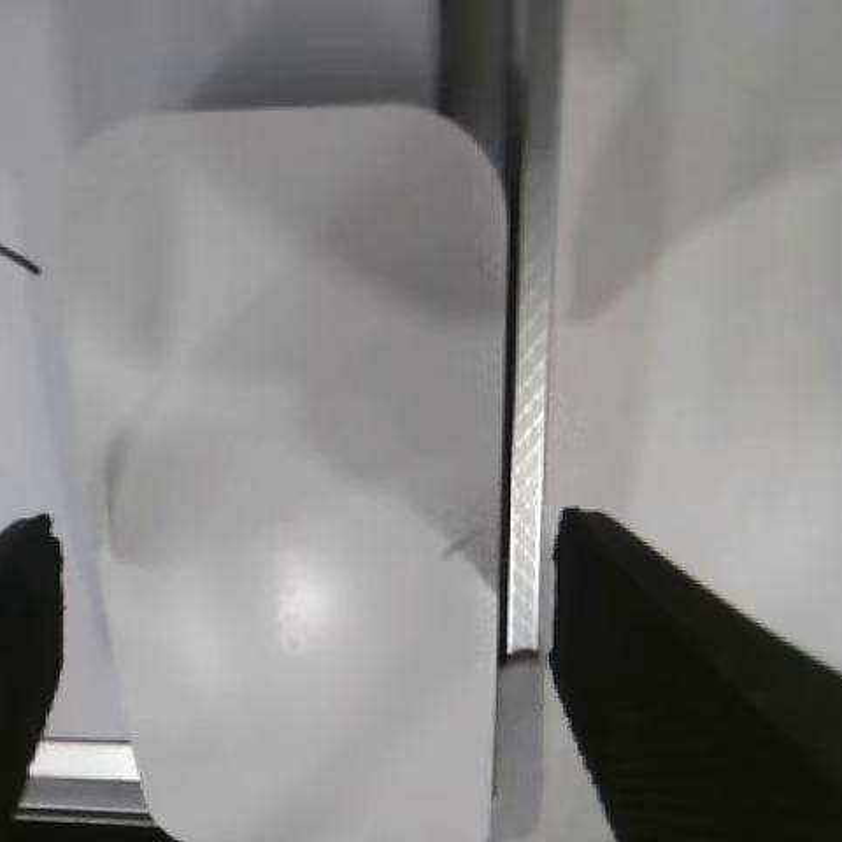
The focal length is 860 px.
sideways and vertical correction to aim the gripper at the white eraser at (288, 385)? Answer: Left by 0.1 in, up by 1.0 in.
Find the depth of the white eraser at (288, 385). Answer: Approximately 4.7 in.
